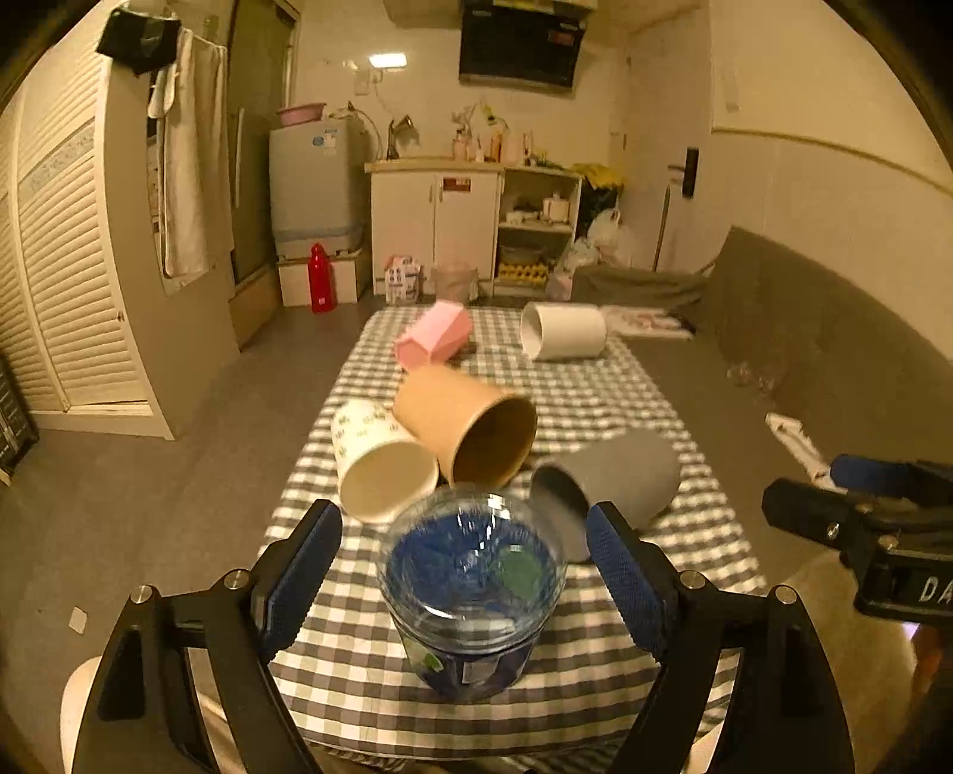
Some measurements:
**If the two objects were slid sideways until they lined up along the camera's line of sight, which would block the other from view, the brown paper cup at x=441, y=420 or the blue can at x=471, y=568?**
the blue can

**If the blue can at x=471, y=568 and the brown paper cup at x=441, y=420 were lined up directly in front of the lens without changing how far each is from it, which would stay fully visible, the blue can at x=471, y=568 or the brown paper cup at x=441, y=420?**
the blue can

